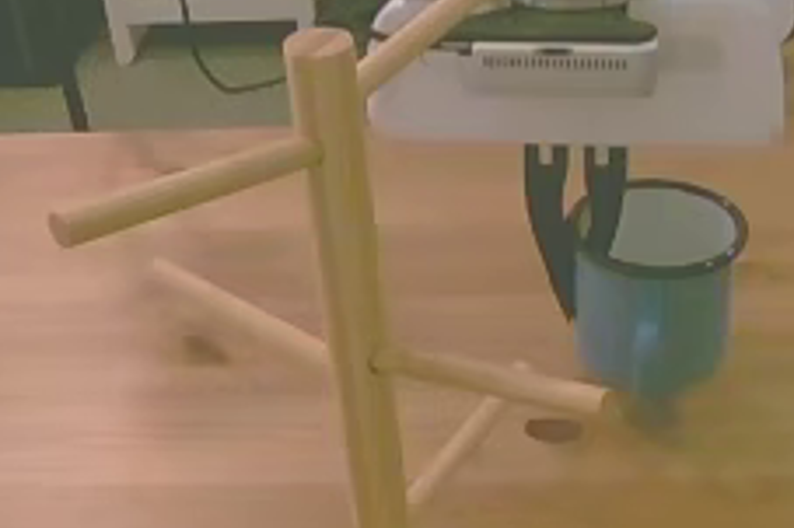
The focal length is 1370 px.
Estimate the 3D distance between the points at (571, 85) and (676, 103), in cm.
5.0
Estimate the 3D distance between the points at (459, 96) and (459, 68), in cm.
1.4
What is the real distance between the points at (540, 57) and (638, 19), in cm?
5.0
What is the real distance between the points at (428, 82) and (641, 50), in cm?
10.3
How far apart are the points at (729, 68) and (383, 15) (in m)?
0.16
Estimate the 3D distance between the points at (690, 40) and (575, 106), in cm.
6.2
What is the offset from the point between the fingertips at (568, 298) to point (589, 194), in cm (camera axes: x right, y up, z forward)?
0.8, 5.4, -3.7
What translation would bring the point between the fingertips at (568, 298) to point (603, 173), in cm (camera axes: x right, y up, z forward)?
1.5, 6.4, -4.2
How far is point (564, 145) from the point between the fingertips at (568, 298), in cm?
8.9
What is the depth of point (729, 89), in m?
0.63
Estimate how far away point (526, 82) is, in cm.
64.8
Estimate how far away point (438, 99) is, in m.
0.66
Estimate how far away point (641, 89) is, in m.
0.64
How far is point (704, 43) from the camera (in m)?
0.63
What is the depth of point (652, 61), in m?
0.64
